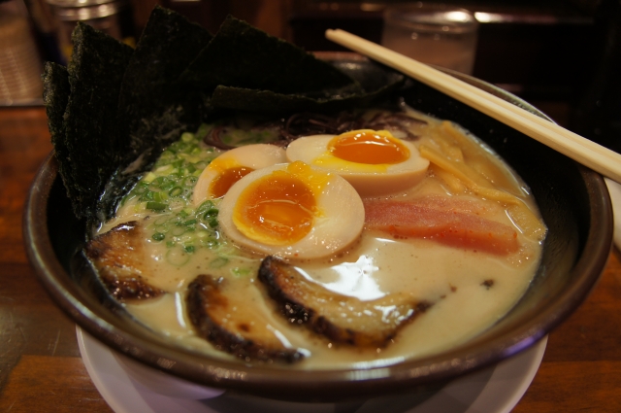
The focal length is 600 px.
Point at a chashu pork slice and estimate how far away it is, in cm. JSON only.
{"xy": [338, 307], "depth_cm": 19.2}
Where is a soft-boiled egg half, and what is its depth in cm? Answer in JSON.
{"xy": [292, 212], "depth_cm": 22.5}
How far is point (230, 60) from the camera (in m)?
0.287
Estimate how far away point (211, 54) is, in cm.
28.1
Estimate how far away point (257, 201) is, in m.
0.228
